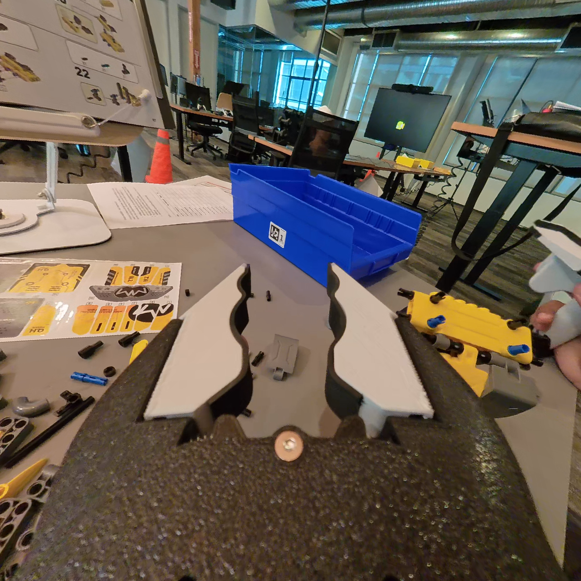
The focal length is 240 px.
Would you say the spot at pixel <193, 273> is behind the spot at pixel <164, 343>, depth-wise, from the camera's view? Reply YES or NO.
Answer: YES.
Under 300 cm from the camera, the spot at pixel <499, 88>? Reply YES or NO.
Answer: NO.
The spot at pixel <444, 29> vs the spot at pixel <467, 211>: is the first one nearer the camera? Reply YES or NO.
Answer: NO.
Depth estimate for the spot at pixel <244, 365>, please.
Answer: About 7.4 cm.
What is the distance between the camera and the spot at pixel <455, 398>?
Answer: About 6.6 cm.
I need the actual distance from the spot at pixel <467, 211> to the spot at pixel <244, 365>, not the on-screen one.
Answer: About 154.7 cm.
